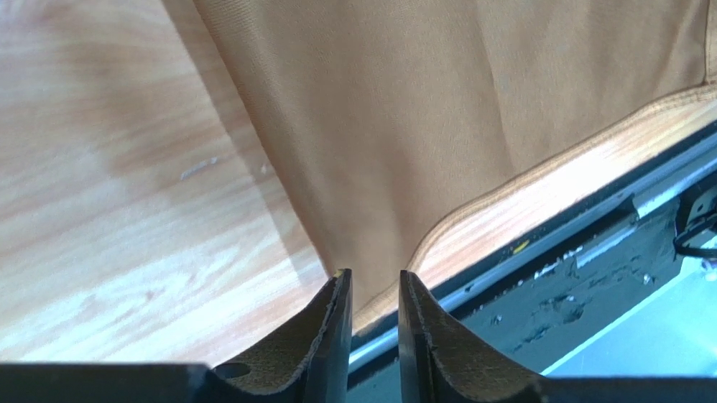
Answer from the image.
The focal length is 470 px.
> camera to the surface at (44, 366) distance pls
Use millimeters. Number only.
34
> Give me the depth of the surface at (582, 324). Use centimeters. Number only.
34.2
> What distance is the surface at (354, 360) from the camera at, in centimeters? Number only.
24.9
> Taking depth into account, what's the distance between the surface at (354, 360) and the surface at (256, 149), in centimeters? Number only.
14.1
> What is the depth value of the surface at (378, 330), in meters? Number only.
0.245
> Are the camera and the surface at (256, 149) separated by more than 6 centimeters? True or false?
true
